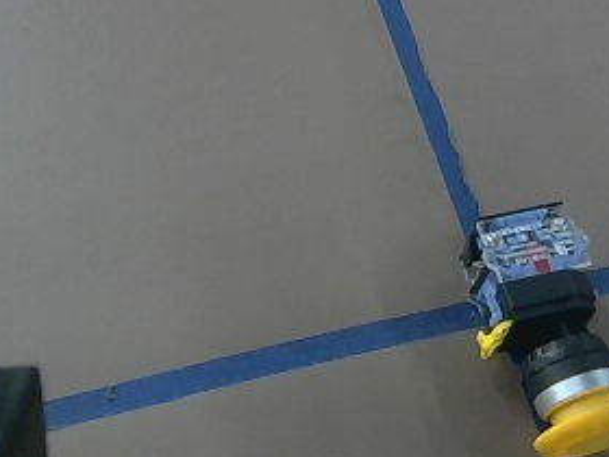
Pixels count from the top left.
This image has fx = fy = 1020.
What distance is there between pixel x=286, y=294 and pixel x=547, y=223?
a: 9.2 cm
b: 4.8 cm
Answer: a
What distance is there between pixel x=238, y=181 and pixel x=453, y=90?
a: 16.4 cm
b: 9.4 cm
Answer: b
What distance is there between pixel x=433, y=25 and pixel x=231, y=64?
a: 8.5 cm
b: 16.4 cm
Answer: a
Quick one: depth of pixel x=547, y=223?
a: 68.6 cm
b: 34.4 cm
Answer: b
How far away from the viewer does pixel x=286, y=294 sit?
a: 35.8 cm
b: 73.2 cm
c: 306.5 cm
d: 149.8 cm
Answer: a
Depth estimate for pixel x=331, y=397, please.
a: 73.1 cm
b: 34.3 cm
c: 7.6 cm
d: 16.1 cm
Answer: b
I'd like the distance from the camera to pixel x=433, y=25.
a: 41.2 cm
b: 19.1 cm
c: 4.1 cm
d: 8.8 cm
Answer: a
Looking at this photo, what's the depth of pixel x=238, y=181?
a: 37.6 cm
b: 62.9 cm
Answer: a
